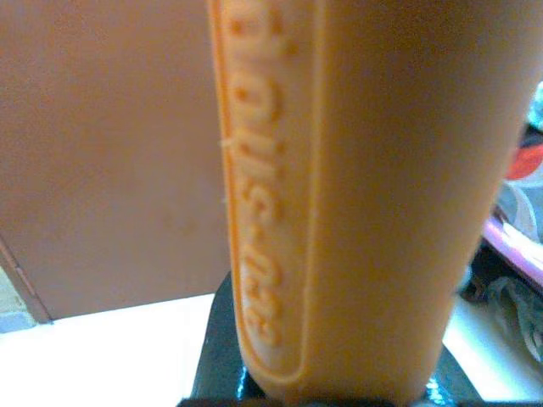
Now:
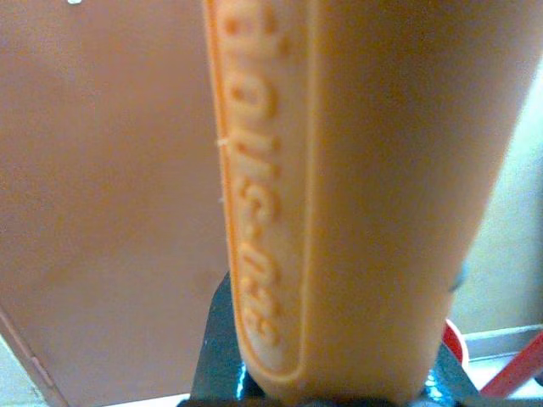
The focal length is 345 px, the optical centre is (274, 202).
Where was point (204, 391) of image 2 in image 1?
on the gripper
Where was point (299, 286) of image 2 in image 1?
moved
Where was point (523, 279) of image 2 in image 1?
hidden
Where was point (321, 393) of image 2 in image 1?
on the gripper
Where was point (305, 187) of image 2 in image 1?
moved
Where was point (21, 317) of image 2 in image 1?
[8, 229]
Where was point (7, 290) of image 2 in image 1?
out of view
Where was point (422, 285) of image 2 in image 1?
moved
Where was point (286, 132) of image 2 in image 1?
moved
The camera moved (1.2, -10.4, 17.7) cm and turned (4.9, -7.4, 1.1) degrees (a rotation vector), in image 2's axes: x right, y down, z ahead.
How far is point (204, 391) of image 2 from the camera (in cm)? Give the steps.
Match in image 1: it moves with the camera, so can't triangulate
Depth ≈ 6.3 cm
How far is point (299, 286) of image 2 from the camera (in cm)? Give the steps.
Match in image 1: it moved, so can't triangulate
Depth ≈ 5.8 cm
